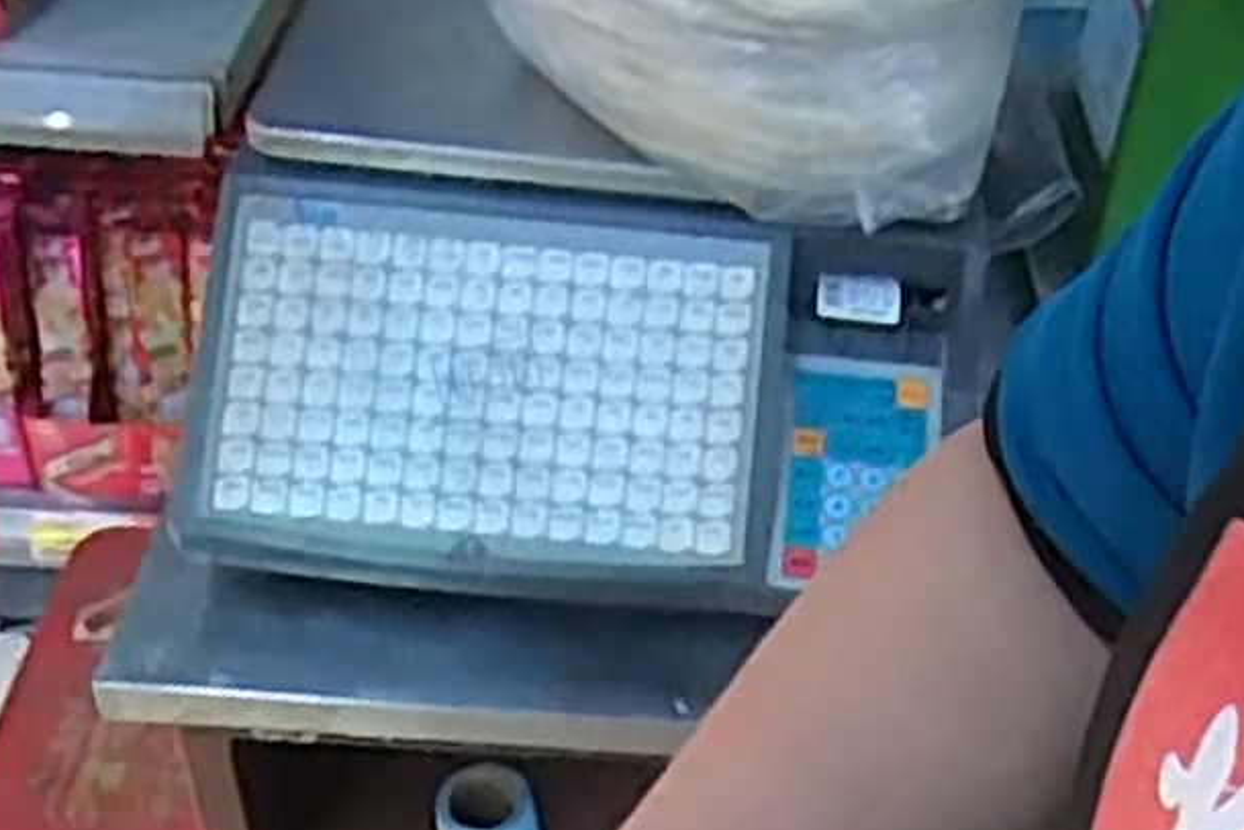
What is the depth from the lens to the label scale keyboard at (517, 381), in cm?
72.2
